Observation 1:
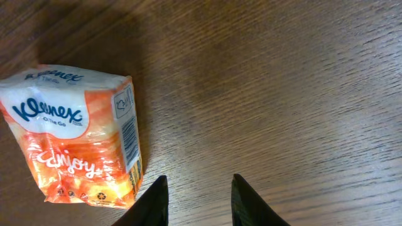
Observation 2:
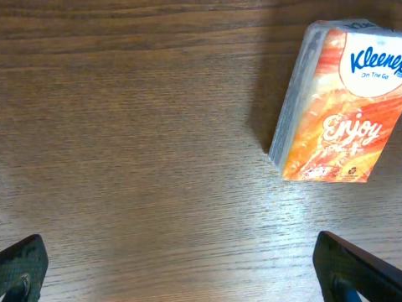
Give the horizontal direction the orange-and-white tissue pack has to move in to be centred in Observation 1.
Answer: right
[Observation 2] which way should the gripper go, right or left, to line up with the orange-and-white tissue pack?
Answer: right
